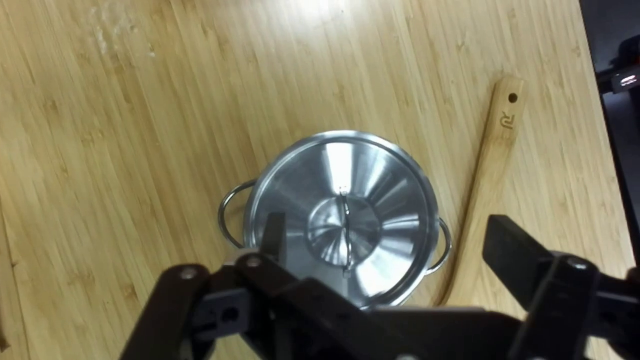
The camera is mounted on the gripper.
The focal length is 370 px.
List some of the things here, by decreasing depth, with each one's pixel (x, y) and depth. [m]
- wooden spatula: [509, 97], 0.283 m
- silver metal pot: [363, 221], 0.214 m

